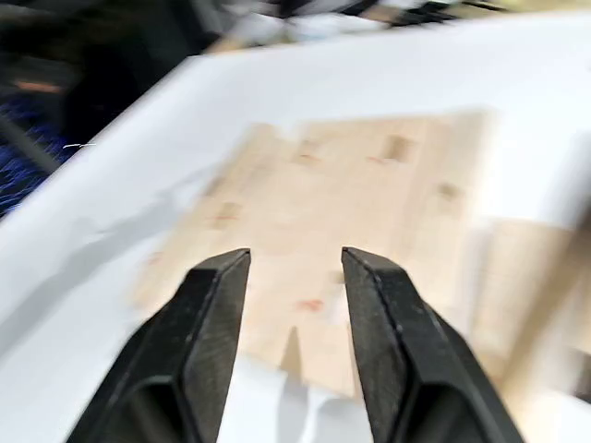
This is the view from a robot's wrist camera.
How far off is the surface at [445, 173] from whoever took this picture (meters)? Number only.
0.215
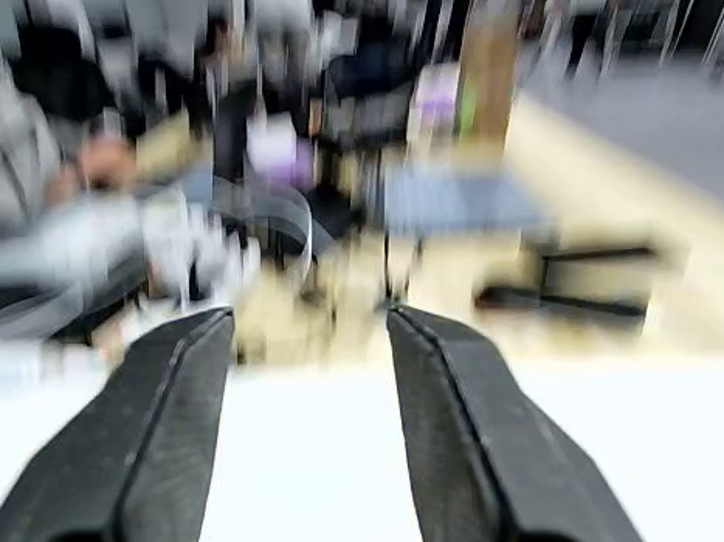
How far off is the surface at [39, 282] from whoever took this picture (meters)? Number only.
0.512
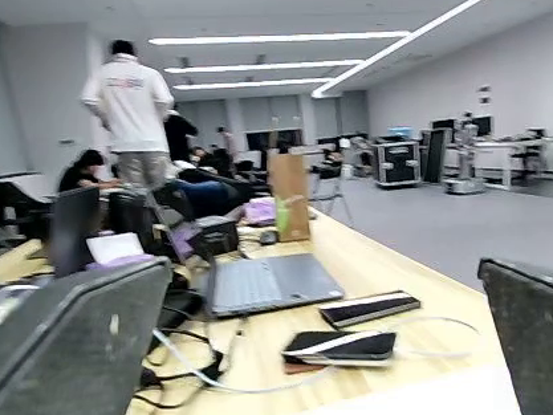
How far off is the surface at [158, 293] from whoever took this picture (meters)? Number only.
0.095
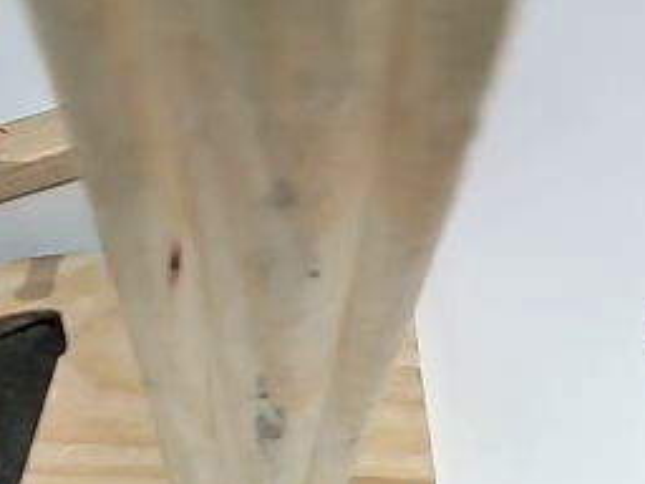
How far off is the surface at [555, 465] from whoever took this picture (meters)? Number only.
0.228
